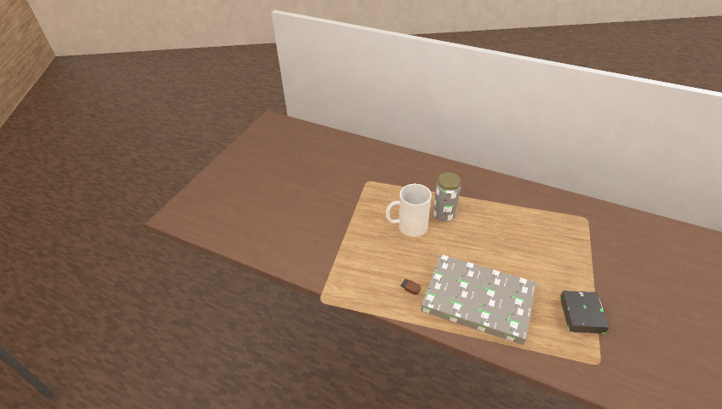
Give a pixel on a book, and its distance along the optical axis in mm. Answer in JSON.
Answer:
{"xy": [480, 298], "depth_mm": 1046}

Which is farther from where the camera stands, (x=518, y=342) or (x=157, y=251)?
(x=157, y=251)

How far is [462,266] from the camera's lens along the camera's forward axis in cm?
111.1

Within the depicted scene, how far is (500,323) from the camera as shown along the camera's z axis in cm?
100.1

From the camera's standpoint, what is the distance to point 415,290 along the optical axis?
3.532ft

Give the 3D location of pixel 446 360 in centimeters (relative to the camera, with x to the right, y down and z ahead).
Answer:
(34.1, 61.8, 186.8)

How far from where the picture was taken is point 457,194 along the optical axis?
3.877ft

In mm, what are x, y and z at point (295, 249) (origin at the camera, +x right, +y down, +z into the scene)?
(-166, 114, 1193)

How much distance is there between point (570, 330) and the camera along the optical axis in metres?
1.01

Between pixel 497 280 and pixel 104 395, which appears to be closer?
pixel 497 280

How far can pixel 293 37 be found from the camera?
5.083ft

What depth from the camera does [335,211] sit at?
50.54 inches

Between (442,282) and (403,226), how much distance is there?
7.56 inches

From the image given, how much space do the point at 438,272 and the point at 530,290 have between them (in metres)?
0.21

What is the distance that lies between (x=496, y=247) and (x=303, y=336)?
1.06m

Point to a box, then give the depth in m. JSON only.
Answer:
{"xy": [583, 312], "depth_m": 1.014}

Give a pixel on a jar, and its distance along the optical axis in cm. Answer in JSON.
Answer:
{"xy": [446, 197], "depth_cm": 117.7}

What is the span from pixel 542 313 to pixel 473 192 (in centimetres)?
40.1

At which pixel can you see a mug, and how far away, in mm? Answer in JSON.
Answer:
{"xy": [412, 214], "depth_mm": 1155}

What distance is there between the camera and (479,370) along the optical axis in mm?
1835

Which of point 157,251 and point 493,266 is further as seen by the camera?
point 157,251
